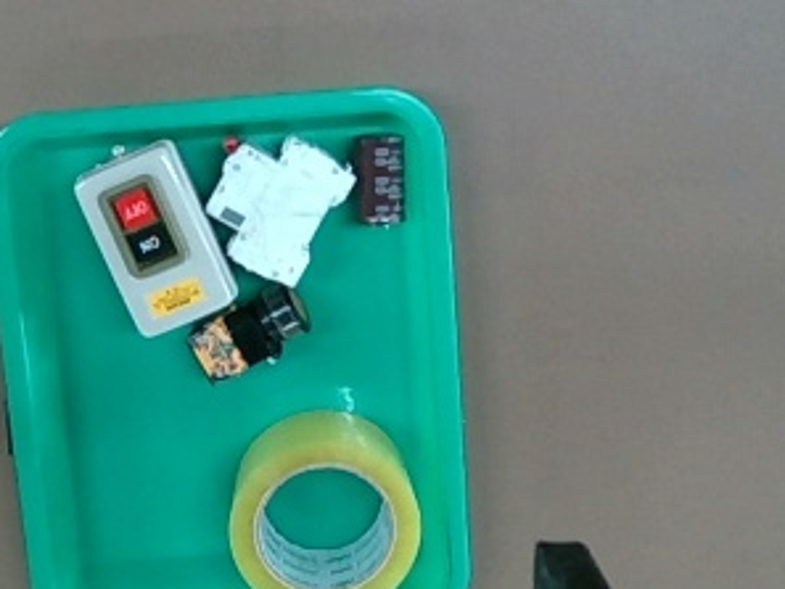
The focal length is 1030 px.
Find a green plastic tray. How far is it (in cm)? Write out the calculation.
Position in the image: (125, 445)
Edges: (10, 390), (458, 354)
Apparent size = √((458 - 10)² + (390 - 354)²) = 449 px
Real size ≈ 26.5 cm
Depth = focal length · real size / apparent size = 1030 · 26.5 / 449 = 60.8 cm
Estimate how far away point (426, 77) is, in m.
0.60
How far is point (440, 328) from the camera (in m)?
0.61
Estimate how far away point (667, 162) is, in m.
0.62
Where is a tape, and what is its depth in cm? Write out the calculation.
Position in the image: (342, 579)
Edges: (231, 516), (418, 516)
Apparent size = 418 - 231 = 187 px
Real size ≈ 10.8 cm
Depth = focal length · real size / apparent size = 1030 · 10.8 / 187 = 59.5 cm
